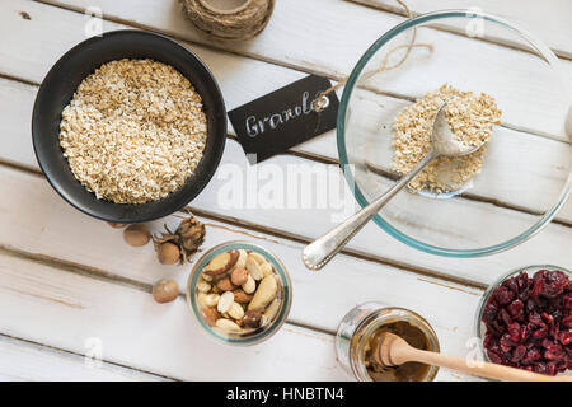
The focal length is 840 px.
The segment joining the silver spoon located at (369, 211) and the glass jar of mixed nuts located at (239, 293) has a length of thirteen centimetres.
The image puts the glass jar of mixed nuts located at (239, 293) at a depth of sixty-six centimetres.
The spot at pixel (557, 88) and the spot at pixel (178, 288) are thirty-five centimetres apart.
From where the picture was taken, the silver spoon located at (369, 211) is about sixty-one centimetres away.
